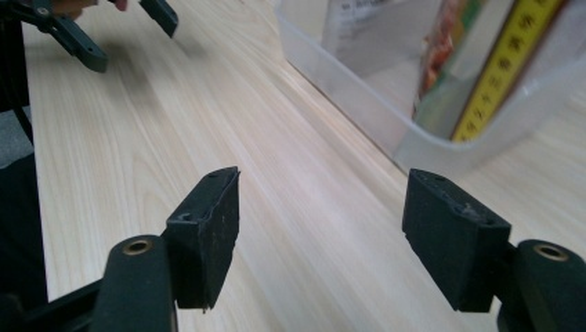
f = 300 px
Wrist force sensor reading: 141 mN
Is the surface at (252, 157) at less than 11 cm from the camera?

Nope.

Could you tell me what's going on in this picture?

Two black gripper fingers are held open over a light wood-grain surface, with a translucent plastic bin holding some packages nearby and part of another black gripper-like device at the upper left.

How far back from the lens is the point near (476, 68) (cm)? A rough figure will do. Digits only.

18

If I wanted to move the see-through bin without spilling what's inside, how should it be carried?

Keep it upright and level.

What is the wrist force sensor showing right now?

141 mN

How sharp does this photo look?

Somewhat soft and blurry.

